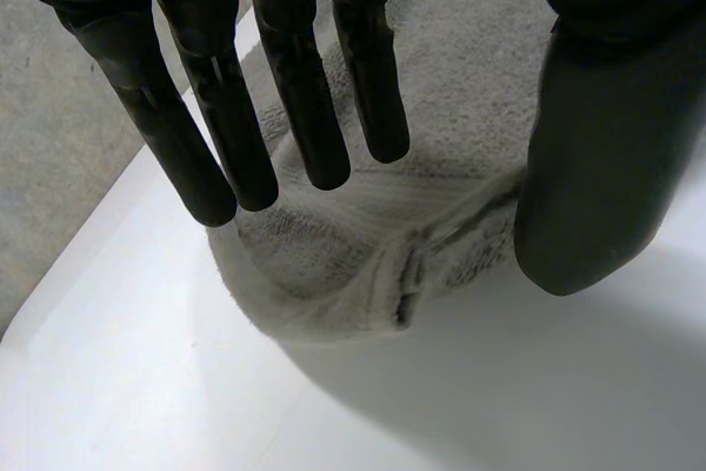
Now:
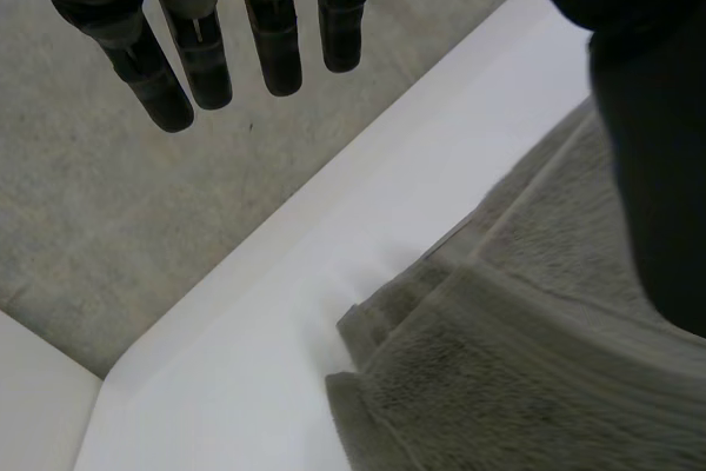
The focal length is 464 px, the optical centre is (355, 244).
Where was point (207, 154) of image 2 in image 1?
[52, 102]
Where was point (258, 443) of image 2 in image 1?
[150, 324]
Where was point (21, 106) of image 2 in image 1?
out of view
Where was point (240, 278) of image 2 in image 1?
[115, 216]
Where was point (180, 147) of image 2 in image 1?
[19, 96]
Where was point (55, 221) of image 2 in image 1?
out of view
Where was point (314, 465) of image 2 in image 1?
[193, 318]
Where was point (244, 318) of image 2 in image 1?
[124, 245]
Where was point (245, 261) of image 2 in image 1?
[117, 201]
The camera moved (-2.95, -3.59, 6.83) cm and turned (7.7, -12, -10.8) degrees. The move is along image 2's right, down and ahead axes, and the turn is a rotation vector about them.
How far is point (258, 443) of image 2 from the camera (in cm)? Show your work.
Match in image 1: (150, 324)
Lens distortion: small
Corrected for the turn = (150, 324) rotated by (-7.7, 12, 10.8) degrees = (237, 352)
Parallax in y = 352 − 443 = -91 px
Pixels from centre = 352 − 244 = 108 px
Depth = (focal length × move down − pixels from centre × move ahead) / parallax = (464 × (-3.59) − 108 × 6.83) / (-91) = (-1665.76 − 737.64) / (-91) = -2403.4 / (-91) = 26.4 cm
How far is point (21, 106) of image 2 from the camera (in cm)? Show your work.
Match in image 1: out of view, so can't triangulate
Depth by eye ≈ 49.5 cm
